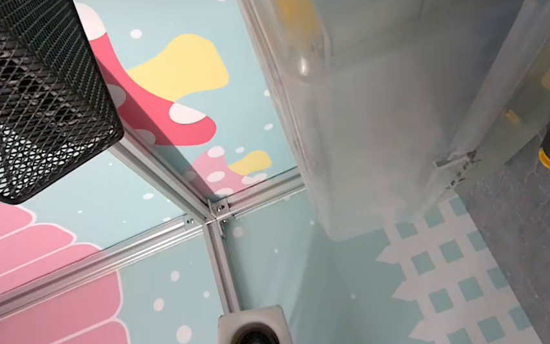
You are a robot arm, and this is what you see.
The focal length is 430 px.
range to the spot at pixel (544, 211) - 46 cm
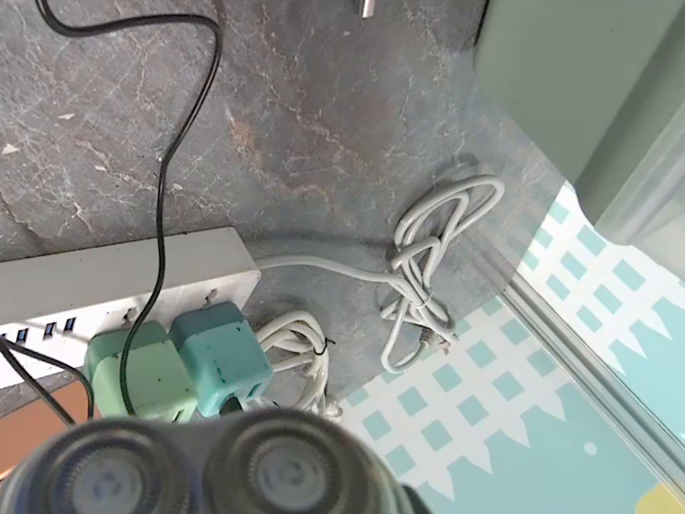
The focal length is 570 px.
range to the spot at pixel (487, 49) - 33 cm
